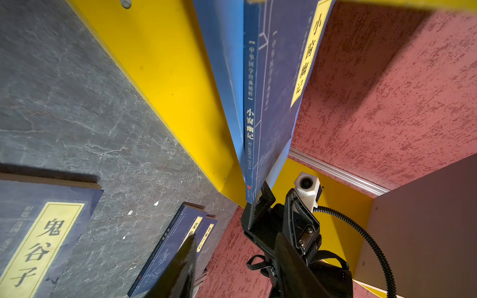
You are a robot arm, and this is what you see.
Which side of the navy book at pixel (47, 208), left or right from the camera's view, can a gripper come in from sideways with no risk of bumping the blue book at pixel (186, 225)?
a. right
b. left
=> b
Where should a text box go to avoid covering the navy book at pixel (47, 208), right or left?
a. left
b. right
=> b
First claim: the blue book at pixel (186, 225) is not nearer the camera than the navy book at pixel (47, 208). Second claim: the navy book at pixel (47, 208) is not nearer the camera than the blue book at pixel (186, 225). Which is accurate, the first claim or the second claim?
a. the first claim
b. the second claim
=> a
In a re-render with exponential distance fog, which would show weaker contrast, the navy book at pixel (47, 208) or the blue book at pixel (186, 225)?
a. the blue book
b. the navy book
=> a
